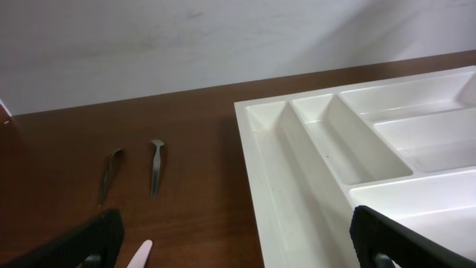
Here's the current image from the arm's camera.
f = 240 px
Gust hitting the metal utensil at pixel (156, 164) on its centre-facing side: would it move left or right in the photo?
left
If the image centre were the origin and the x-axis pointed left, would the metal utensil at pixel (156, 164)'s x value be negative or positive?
positive
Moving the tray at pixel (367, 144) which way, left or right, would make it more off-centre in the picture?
right
